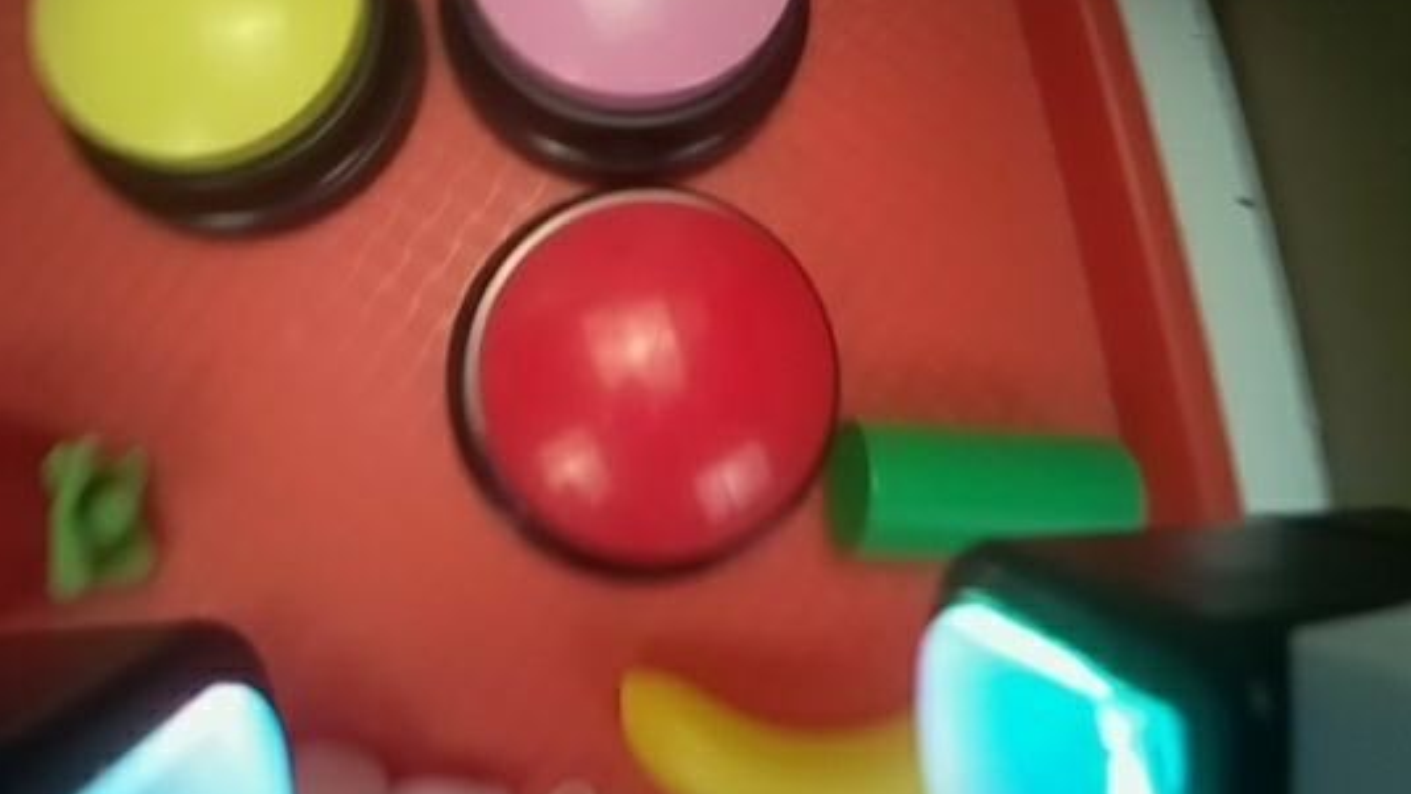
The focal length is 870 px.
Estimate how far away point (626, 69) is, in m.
0.172
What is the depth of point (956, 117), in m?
0.208
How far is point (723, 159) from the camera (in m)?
0.202
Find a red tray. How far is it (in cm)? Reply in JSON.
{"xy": [956, 167], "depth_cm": 20.6}
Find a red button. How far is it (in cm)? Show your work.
Position in the image: (644, 352)
Opposite edges: (514, 245), (782, 513)
Size in pixels = √((782 − 514)² + (513 − 245)²) = 379 px
Real size ≈ 7.3 cm
Distance from the camera = focal length × real size / size in pixels = 870 × 7.3 / 379 = 16.8 cm
